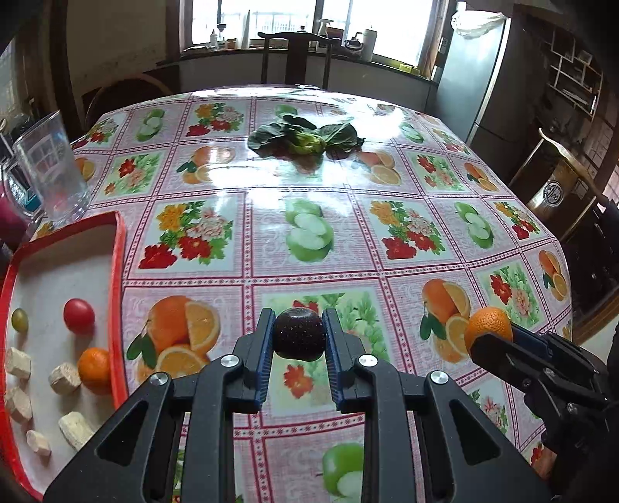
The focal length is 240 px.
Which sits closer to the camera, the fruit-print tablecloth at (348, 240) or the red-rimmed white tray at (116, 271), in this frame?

The red-rimmed white tray

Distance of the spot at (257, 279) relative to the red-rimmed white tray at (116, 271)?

128 millimetres

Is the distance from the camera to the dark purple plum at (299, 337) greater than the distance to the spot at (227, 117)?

Nope

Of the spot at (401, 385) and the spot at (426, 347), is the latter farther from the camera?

Yep

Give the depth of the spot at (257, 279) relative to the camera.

203 millimetres

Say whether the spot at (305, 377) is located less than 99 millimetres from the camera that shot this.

Nope

